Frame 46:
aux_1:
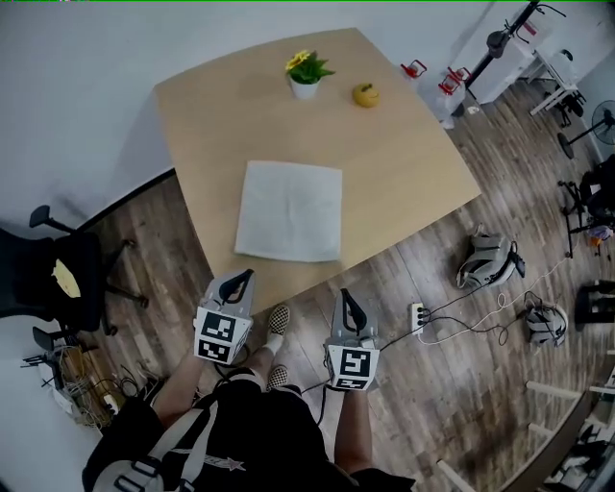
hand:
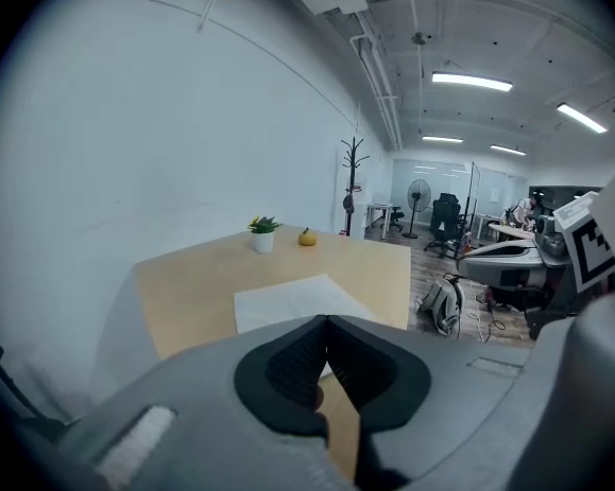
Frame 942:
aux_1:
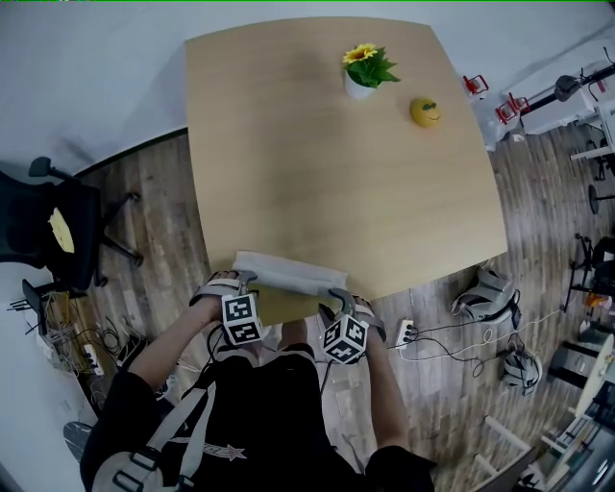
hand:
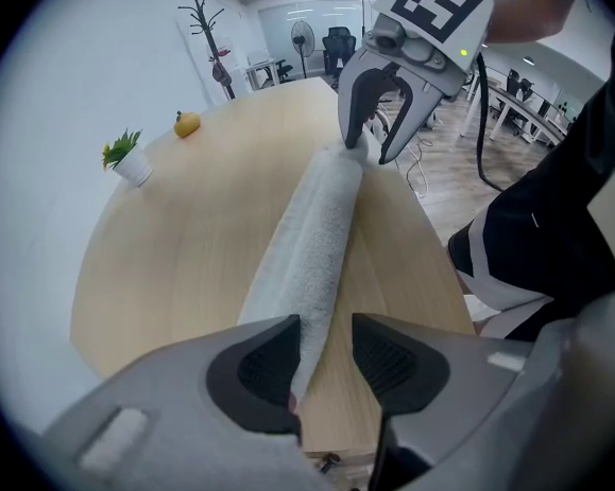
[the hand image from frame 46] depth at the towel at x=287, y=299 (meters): 0.425
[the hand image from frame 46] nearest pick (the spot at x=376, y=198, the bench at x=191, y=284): bench at x=191, y=284
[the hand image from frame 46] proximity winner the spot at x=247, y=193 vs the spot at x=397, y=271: spot at x=397, y=271
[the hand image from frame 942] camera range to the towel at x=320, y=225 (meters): 0.150
